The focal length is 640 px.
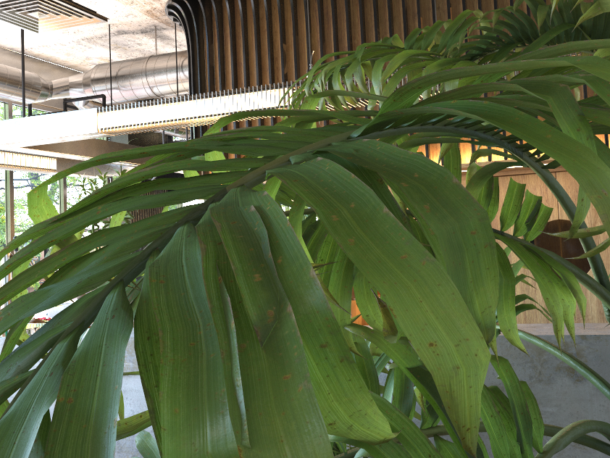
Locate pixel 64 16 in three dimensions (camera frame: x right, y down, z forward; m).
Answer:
(-1.61, -1.43, 4.41)

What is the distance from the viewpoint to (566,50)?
0.60 m

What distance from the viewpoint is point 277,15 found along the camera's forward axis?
15.2 feet

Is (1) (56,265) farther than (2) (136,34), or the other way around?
(2) (136,34)

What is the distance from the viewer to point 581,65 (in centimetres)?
40

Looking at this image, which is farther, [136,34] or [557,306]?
[136,34]

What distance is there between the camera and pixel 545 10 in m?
1.56

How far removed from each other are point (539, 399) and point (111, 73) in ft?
23.6

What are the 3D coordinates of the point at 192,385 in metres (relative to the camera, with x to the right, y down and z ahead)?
(-0.05, 0.07, 0.29)

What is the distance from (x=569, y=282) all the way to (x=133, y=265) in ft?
2.90

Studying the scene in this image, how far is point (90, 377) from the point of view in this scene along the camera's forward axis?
13.4 inches

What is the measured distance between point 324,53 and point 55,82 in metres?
5.33

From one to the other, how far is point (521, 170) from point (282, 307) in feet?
14.4

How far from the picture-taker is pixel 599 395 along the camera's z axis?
2381mm

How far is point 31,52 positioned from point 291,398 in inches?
399

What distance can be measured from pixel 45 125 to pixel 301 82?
5.51 feet

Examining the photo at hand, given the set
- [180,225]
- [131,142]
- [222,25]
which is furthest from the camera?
[131,142]

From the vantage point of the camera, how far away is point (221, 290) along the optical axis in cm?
33

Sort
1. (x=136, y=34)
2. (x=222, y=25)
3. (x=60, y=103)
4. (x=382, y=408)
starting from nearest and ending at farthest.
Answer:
(x=382, y=408), (x=222, y=25), (x=136, y=34), (x=60, y=103)

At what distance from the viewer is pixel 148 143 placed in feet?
37.2

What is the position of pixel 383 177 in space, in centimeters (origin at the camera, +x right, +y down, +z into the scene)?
(6, -4, 47)

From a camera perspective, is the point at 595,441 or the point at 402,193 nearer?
the point at 402,193

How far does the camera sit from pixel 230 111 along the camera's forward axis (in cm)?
353
